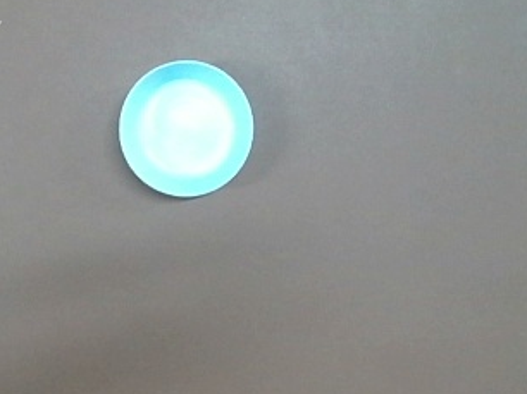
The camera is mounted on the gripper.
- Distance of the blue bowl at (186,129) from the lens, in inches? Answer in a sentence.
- The distance between the lens and the blue bowl at (186,129) is 24.7 in.
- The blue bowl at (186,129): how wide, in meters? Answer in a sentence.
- The blue bowl at (186,129) is roughly 0.123 m across.
